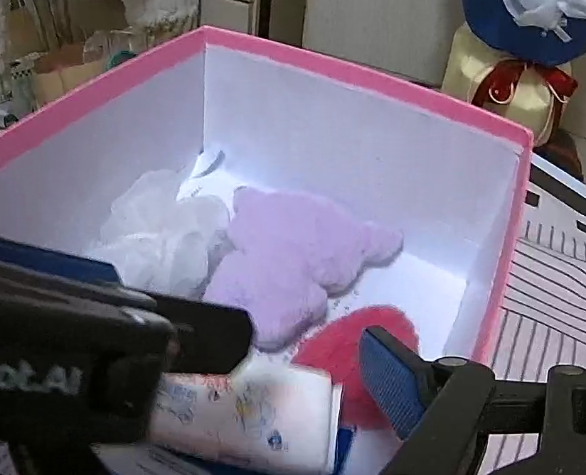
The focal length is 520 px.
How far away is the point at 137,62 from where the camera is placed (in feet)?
0.865

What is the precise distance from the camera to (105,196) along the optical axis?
28.5cm

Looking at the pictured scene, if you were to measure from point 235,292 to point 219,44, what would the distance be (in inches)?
6.10

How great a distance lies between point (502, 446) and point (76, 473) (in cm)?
24.2

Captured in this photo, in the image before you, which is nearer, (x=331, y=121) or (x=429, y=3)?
(x=331, y=121)

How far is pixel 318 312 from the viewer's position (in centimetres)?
26.8

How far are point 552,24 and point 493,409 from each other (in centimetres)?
62.1

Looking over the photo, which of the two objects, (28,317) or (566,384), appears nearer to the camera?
(28,317)

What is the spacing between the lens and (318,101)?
29.9 cm

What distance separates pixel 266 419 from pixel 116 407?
0.433ft

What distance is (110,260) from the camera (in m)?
0.266

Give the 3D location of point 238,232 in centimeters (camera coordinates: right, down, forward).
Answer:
(-3.0, -0.3, 29.3)

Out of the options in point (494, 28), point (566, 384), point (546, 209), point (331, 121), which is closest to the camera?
point (566, 384)

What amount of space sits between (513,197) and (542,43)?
19.00 inches

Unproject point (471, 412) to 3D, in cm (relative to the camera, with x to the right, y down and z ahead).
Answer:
(3.0, 2.9, 8.1)

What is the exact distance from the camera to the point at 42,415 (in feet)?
0.200

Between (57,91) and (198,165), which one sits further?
(57,91)

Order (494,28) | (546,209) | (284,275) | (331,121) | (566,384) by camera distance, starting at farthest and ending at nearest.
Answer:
(494,28), (546,209), (331,121), (284,275), (566,384)

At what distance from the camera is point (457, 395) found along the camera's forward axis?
3.44 inches

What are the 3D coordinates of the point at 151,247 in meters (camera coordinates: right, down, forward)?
(-0.070, 0.005, 0.257)

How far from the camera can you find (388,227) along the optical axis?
1.059ft

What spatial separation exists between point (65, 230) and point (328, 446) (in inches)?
6.80

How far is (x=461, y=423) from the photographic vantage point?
0.253 ft
